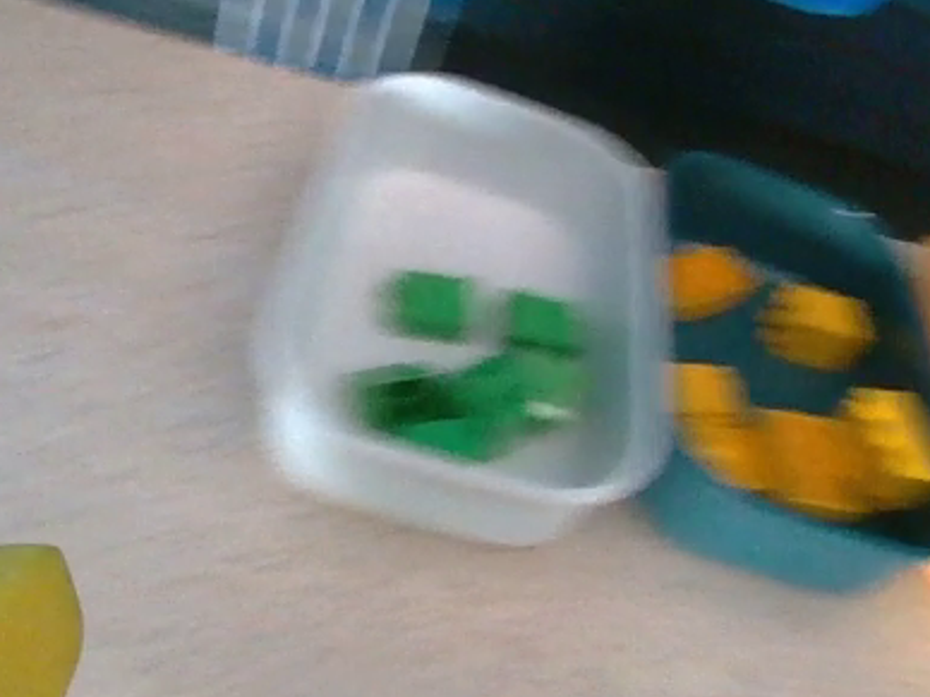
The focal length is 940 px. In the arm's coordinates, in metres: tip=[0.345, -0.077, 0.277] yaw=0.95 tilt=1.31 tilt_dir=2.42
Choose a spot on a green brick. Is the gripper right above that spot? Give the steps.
Green brick: pixel (427, 305)
Going straight down, the gripper lands: below the picture
Offset right in the picture: about 0.039 m
Offset up in the picture: about 0.270 m
Picture right, in the arm's axes = (cos(yaw), sin(yaw)) = (cos(0.95), sin(0.95)) = (0.582, 0.813)
Picture up, in the arm's axes = (-sin(yaw), cos(yaw)) = (-0.813, 0.582)
Move = offset right * picture right + offset up * picture up = 0.039 * (0.582, 0.813) + 0.270 * (-0.813, 0.582) = (-0.197, 0.189) m
New position = tip + move = (0.345, -0.077) + (-0.197, 0.189) = (0.148, 0.112) m
Length of the move = sqrt((-0.197)^2 + 0.189^2) = 0.273 m
Lined up (within 0.02 m)? 0.273 >= 0.02, so no
